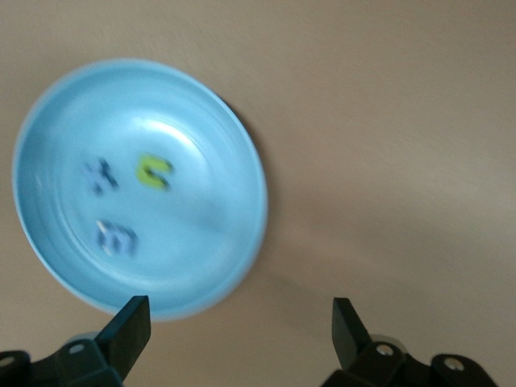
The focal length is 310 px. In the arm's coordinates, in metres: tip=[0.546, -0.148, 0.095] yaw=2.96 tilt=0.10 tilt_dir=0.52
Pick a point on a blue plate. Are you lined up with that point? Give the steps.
Blue plate: pixel (141, 185)
Spot straight below the gripper: (257, 252)
Offset right in the picture ≈ -0.093 m
Offset up in the picture ≈ 0.058 m
Picture right, in the arm's axes = (cos(yaw), sin(yaw)) = (cos(2.96), sin(2.96)) = (-0.984, 0.181)
Picture up, in the arm's axes = (-sin(yaw), cos(yaw)) = (-0.181, -0.984)
Move = offset right * picture right + offset up * picture up = -0.093 * (-0.984, 0.181) + 0.058 * (-0.181, -0.984) = (0.081, -0.074) m
New position = tip + move = (0.546, -0.148) + (0.081, -0.074) = (0.627, -0.222) m
Distance to move = sqrt(0.081^2 + (-0.074)^2) = 0.110 m
Lined up (within 0.02 m)? 0.110 >= 0.02, so no
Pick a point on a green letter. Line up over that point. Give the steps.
Green letter: pixel (153, 170)
Spot straight below the gripper: (257, 252)
Offset right in the picture ≈ -0.080 m
Offset up in the picture ≈ 0.071 m
Picture right, in the arm's axes = (cos(yaw), sin(yaw)) = (cos(2.96), sin(2.96)) = (-0.984, 0.181)
Picture up, in the arm's axes = (-sin(yaw), cos(yaw)) = (-0.181, -0.984)
Move = offset right * picture right + offset up * picture up = -0.080 * (-0.984, 0.181) + 0.071 * (-0.181, -0.984) = (0.066, -0.084) m
New position = tip + move = (0.546, -0.148) + (0.066, -0.084) = (0.612, -0.232) m
Distance to move = sqrt(0.066^2 + (-0.084)^2) = 0.107 m
Lined up before the move (within 0.02 m)? 0.107 >= 0.02, so no
